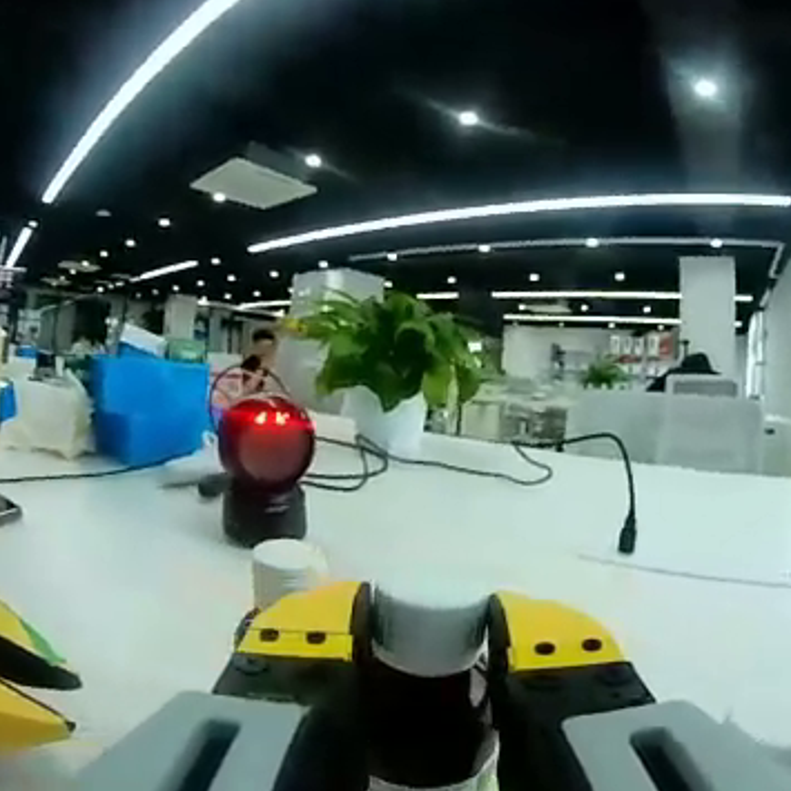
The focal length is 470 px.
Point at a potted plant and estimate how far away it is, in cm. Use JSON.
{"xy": [395, 355], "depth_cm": 82.3}
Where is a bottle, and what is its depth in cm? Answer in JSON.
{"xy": [431, 734], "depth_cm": 9.0}
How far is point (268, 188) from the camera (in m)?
3.945
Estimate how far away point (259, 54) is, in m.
2.404
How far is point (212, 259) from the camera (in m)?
5.027
